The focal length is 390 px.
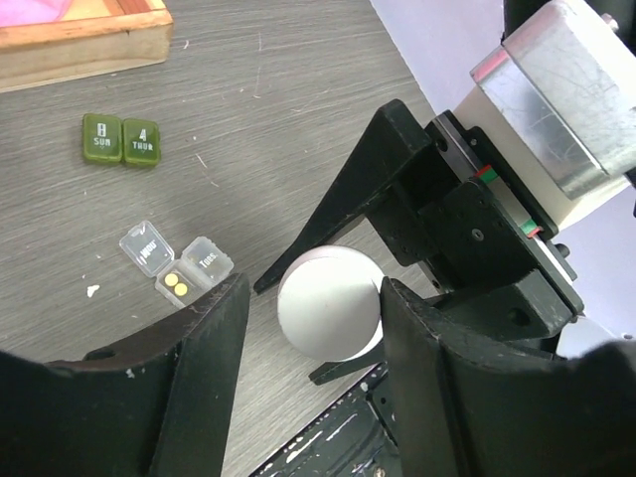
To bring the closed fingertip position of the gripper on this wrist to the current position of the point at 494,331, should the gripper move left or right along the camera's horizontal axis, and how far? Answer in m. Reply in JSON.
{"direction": "right", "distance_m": 0.071}

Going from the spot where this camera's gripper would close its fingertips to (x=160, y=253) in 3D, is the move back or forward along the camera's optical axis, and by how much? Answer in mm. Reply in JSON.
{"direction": "forward", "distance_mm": 158}

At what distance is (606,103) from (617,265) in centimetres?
57.9

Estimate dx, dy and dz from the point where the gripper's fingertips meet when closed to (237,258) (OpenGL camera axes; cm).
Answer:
(-7.4, -0.1, -21.6)

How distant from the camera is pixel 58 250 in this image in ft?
0.973

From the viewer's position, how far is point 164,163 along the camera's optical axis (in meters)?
0.358

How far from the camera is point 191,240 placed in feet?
1.146

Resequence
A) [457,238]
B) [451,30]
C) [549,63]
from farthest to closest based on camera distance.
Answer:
[451,30] → [457,238] → [549,63]

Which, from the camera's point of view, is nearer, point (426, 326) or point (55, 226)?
point (426, 326)

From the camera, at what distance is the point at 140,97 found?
366 millimetres

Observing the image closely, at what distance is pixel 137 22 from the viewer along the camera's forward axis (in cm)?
32.6

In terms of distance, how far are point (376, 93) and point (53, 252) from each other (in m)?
0.427

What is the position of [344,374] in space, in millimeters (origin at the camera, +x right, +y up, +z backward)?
(13, -67, -195)

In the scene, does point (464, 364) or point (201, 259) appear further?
point (201, 259)

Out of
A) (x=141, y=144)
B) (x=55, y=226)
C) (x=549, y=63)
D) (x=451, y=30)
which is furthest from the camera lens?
(x=451, y=30)

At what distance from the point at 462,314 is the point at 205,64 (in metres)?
0.381

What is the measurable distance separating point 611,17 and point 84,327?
35.2cm

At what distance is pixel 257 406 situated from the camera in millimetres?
333

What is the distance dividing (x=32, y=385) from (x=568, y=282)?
6.28 inches

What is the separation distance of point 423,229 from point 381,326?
0.059 m

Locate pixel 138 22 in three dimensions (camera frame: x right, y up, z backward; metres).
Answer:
(-0.152, 0.185, -0.327)

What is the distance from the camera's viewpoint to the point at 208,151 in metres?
0.384

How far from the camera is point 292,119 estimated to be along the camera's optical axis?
17.65 inches

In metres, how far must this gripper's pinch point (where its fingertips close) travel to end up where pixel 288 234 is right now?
0.253

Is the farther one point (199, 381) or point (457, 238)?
point (457, 238)

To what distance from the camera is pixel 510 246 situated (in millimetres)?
142

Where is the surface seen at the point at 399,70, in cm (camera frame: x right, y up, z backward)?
(12.2, 25.4, -57.9)
